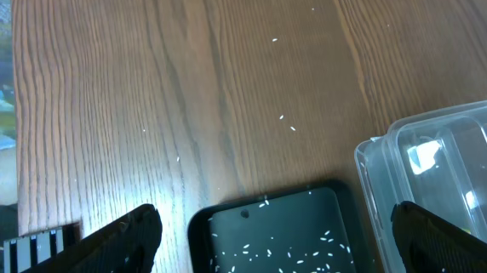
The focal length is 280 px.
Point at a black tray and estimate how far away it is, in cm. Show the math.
Location: (281, 224)
Opposite edges: (189, 248), (360, 224)
Apparent span = √((360 - 189)² + (248 - 224)²) = 173 px
Actual span ≈ 20.3 cm
Depth = focal length · actual span / apparent span = 280 · 20.3 / 173 = 32.9 cm
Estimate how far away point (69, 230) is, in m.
0.306
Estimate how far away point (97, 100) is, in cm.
34.9
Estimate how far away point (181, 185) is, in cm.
33.4
